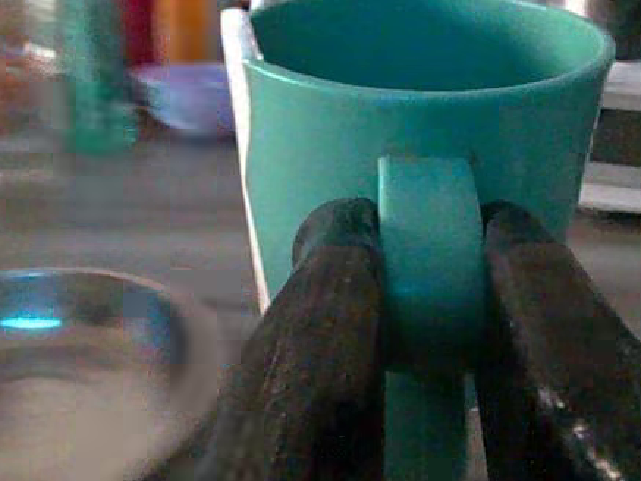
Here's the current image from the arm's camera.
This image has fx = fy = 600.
1. What depth would a depth sensor at the camera report for point <254, 204>?
Approximately 5.2 inches.
2. Which of point <34, 418> and point <427, 197> is at the greater distance from the camera?
Point <34, 418>, by depth.
3. Camera-wise, point <197, 13> or point <638, 211>, which is closer?
Point <638, 211> is closest.
